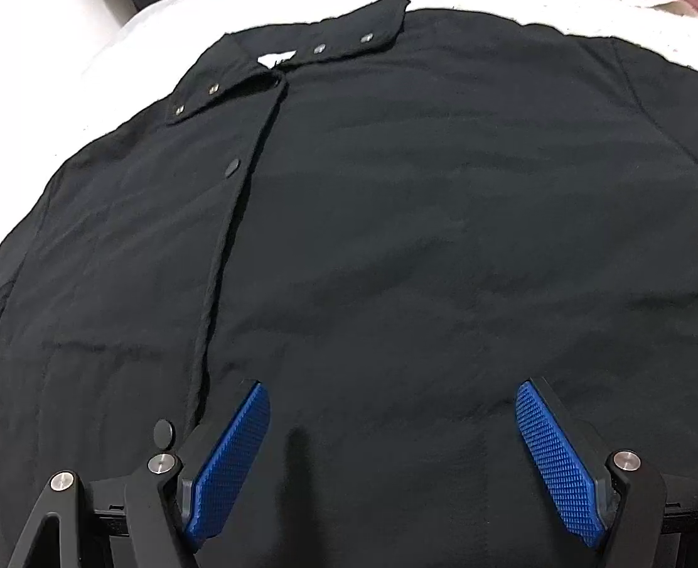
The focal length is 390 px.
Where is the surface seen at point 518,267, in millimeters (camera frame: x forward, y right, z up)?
(153, 71, 7)

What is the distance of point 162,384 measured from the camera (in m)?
0.180

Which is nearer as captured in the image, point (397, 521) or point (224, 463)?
point (224, 463)

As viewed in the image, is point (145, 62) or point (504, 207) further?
point (145, 62)

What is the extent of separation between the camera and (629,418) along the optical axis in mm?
106

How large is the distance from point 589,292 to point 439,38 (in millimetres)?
249

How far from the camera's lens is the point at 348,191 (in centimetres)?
20.8

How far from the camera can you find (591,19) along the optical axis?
292 mm

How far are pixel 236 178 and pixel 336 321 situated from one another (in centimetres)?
13.4

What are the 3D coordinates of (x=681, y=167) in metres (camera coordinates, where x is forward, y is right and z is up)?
(0.149, 0.182, 0.065)

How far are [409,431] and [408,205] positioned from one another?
10.9 centimetres

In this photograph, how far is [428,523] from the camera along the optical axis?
0.114 metres

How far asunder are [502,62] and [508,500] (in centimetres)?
27.2

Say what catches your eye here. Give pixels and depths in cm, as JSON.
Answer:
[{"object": "black jacket", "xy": [393, 248], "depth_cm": 17.9}]

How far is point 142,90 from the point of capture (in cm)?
46.0

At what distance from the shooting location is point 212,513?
72 mm

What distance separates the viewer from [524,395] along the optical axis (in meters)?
0.109
